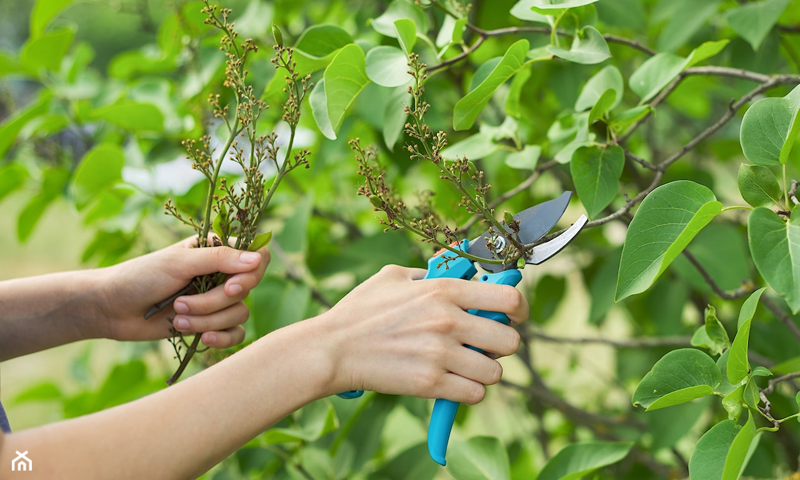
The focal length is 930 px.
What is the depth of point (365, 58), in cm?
67.1
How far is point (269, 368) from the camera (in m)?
0.555
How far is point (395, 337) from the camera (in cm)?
57.4
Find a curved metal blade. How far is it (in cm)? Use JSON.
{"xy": [527, 229], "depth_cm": 62.7}
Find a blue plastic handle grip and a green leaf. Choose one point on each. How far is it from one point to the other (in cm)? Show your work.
Blue plastic handle grip: at (449, 405), depth ≈ 59.6 cm
Green leaf: at (663, 233), depth ≈ 55.8 cm
Offset across the image ≈ 16.9 cm
Depth offset = 59.6 - 55.8 = 3.8 cm
Total distance = √(offset across the image² + depth offset²) = √(16.9² + 3.8²) = 17.3 cm
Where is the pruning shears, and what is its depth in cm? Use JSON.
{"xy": [497, 274], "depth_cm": 60.2}
